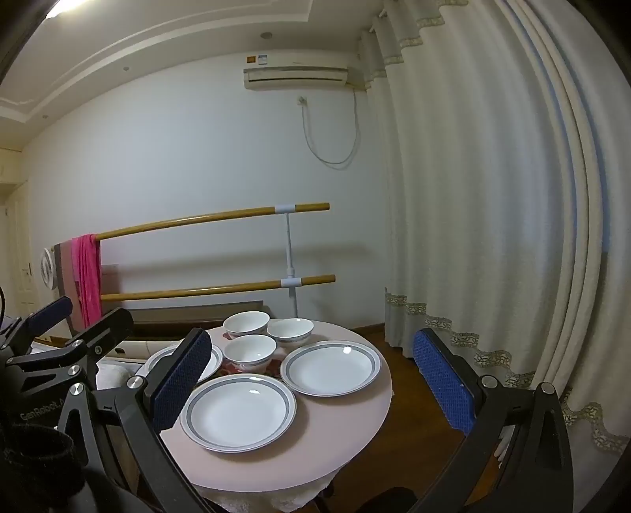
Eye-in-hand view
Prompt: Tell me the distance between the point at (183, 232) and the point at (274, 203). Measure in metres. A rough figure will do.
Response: Estimated: 0.67 m.

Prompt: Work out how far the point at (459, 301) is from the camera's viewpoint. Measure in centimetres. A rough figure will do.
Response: Looks like 86 cm.

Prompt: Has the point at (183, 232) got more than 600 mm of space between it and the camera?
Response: Yes.

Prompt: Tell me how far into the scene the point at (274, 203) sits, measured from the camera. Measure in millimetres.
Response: It's 1585 mm away.

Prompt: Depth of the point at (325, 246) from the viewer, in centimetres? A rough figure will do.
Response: 169 cm, roughly.

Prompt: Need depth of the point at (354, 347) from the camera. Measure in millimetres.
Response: Roughly 478 mm.

